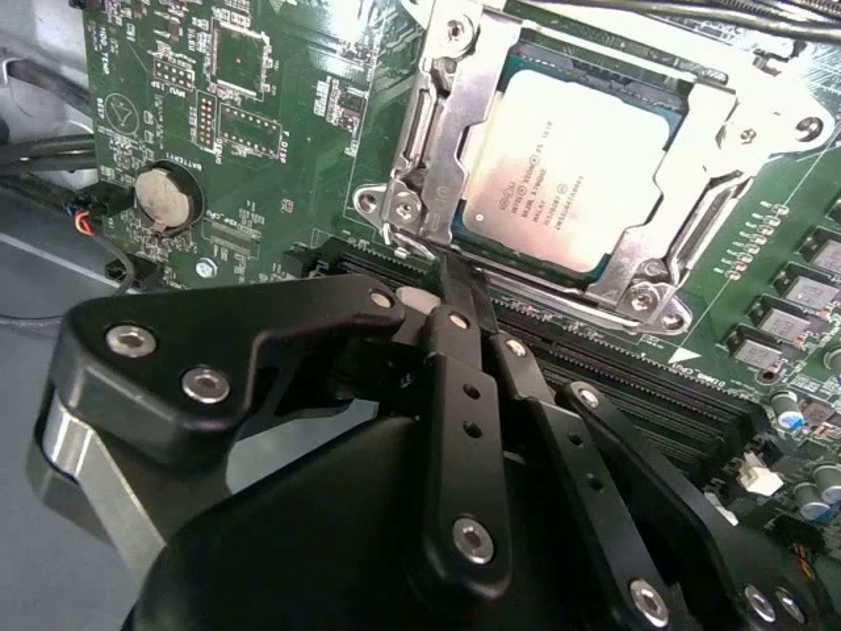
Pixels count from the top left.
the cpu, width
45mm.
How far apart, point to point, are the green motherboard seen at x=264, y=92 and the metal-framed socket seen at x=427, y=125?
50mm.
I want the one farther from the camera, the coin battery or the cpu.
The coin battery.
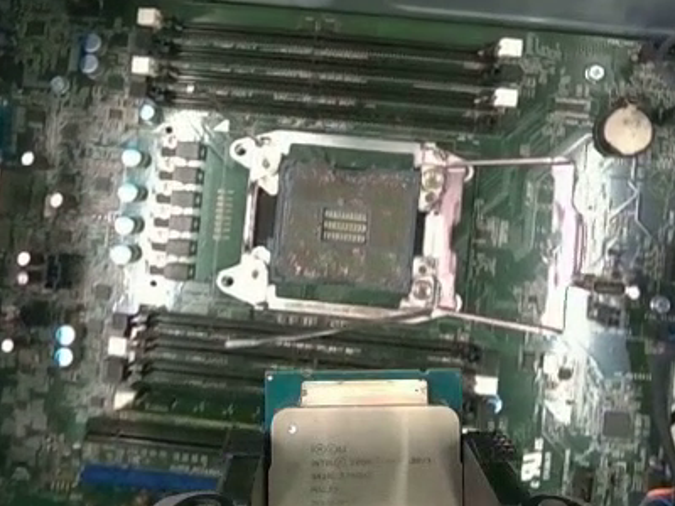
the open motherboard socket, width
86mm.
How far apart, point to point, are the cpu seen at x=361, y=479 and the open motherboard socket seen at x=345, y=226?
146mm.
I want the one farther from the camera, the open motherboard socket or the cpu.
The open motherboard socket.
